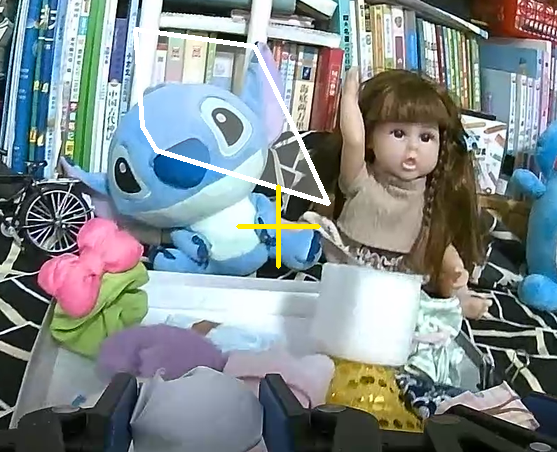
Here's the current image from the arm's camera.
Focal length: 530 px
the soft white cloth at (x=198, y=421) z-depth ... 122 millimeters
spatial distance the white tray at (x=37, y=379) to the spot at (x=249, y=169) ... 265 millimeters
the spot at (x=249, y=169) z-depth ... 463 millimeters
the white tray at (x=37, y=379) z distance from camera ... 263 millimeters
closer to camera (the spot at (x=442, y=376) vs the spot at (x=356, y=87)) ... the spot at (x=442, y=376)
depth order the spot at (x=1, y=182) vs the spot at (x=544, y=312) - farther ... the spot at (x=544, y=312)
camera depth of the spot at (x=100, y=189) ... 487 millimeters
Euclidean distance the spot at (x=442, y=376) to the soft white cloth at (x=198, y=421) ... 251 millimeters
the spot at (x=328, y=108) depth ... 583 millimeters
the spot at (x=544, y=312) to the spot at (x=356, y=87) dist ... 332 millimeters
